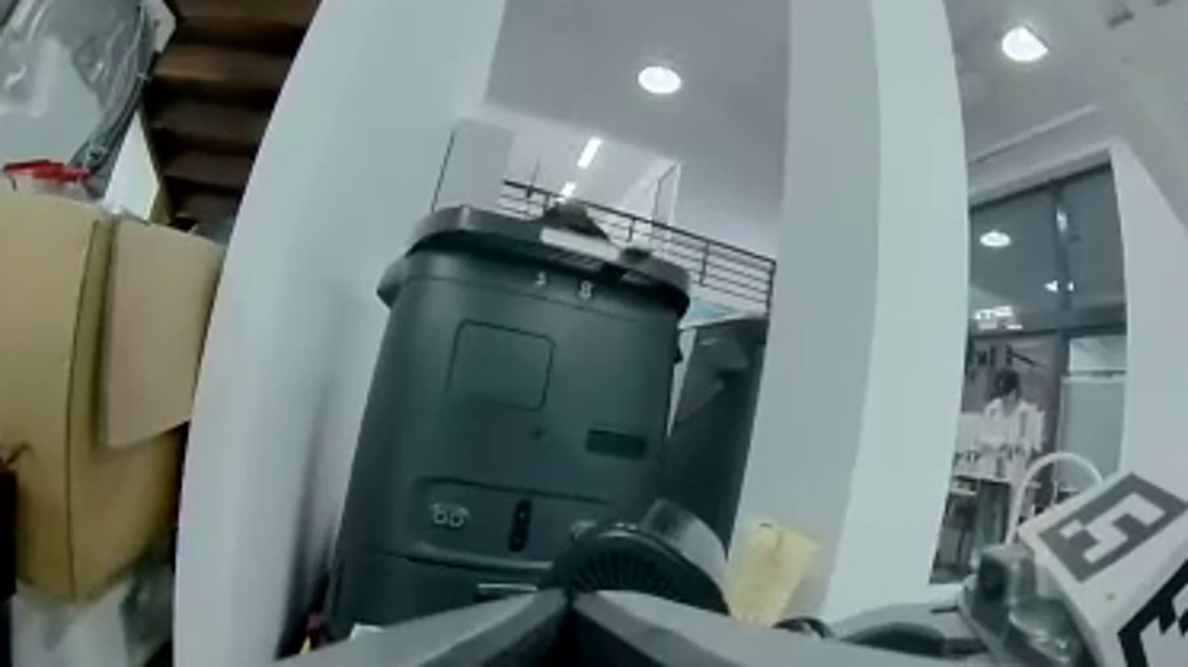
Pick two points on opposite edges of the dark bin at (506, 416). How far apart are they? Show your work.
True size ≈ 51.9 cm
Edge pixels: (366, 410), (662, 462)
Apparent size = √((662 − 366)² + (462 − 410)²) = 301 px
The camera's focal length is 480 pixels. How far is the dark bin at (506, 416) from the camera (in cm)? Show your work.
Distance from the camera = focal length × true size / apparent size = 480 × 51.9 / 301 = 82.8 cm
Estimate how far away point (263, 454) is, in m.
0.66
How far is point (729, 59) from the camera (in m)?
4.72
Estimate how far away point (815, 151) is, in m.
0.72
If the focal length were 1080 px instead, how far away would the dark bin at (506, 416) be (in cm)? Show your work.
Distance from the camera = focal length × true size / apparent size = 1080 × 51.9 / 301 = 186.2 cm
